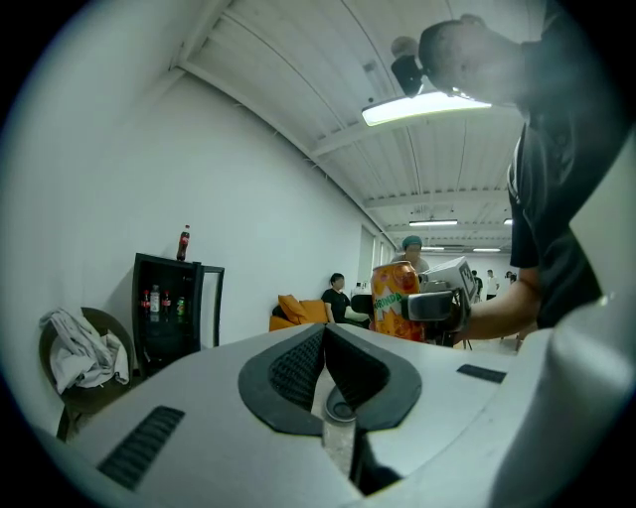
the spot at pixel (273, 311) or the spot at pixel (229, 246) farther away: the spot at pixel (273, 311)
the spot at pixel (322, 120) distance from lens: 1.46 m
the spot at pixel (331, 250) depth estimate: 2.52 m
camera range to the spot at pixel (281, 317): 1.56 m
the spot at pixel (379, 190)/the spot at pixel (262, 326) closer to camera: the spot at pixel (262, 326)
